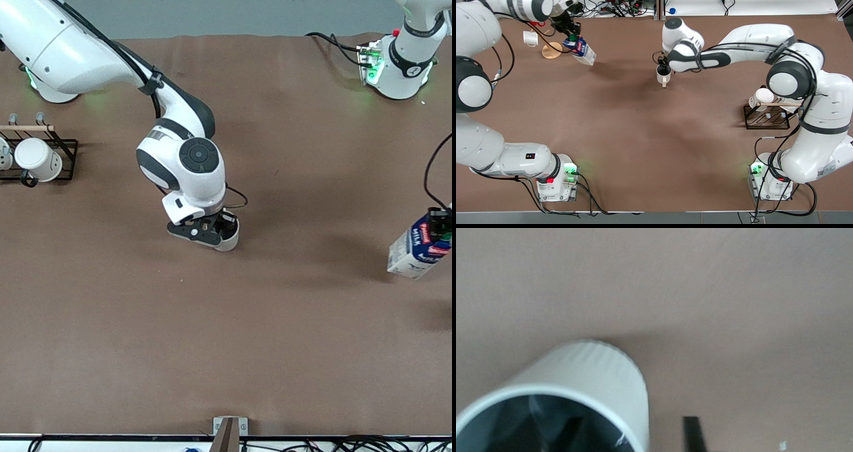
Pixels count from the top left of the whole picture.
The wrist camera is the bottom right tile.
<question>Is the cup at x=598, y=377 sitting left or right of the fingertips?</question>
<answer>left</answer>
